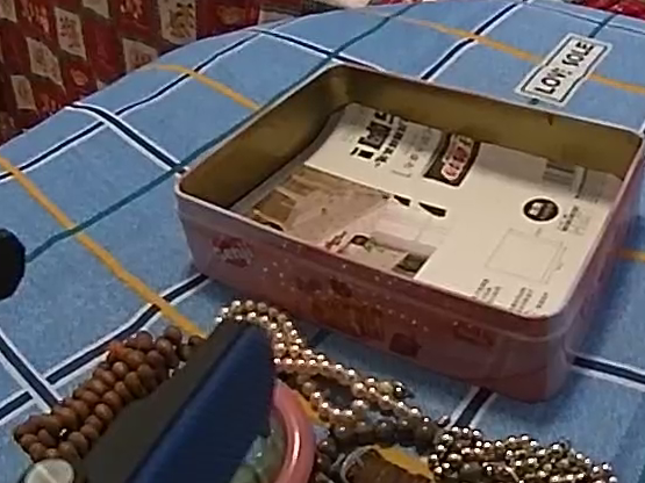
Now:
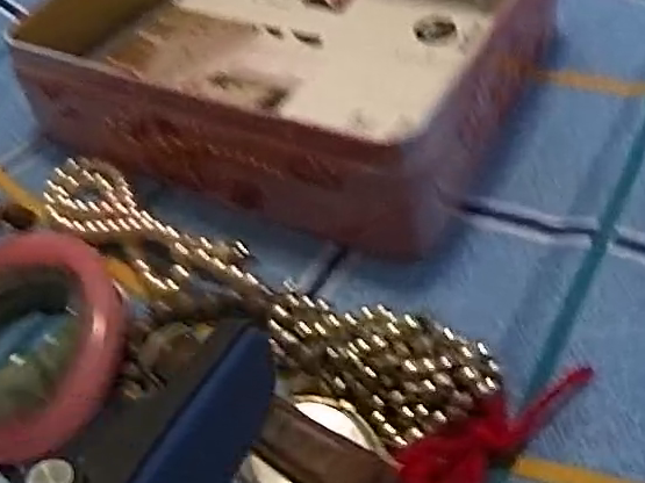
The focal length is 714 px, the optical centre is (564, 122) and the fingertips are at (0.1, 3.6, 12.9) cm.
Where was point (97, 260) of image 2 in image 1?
[287, 393]
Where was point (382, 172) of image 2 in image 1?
[528, 338]
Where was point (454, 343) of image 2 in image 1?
[586, 464]
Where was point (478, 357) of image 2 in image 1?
[604, 473]
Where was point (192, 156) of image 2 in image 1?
[359, 311]
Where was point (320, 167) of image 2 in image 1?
[474, 331]
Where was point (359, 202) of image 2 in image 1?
[503, 358]
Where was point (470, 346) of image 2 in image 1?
[598, 466]
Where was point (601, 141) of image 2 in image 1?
out of view
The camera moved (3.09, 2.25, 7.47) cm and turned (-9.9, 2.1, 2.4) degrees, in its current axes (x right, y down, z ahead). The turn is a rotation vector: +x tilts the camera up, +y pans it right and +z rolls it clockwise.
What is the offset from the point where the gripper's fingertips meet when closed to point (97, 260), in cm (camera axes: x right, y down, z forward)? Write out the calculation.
Match in image 1: (287, 393)
Lens distortion: too large to triangulate
Depth by eye ≈ 18.1 cm
Right of the camera ≈ -14.3 cm
Down from the camera ≈ 4.2 cm
Offset = (right, down, depth) − fingertips = (-14.3, 4.2, 18.1) − (0.1, 3.6, 12.9) = (-14.4, 0.6, 5.2) cm
Would closing now pinch that exact spot? no
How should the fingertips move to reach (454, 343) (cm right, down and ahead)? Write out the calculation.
Match in image 1: (586, 464)
Lens distortion: too large to triangulate
Depth by eye ≈ 17.6 cm
Right of the camera ≈ -2.8 cm
Down from the camera ≈ 5.7 cm
Offset = (right, down, depth) − fingertips = (-2.8, 5.7, 17.6) − (0.1, 3.6, 12.9) = (-2.9, 2.1, 4.7) cm
Would closing now pinch that exact spot? no
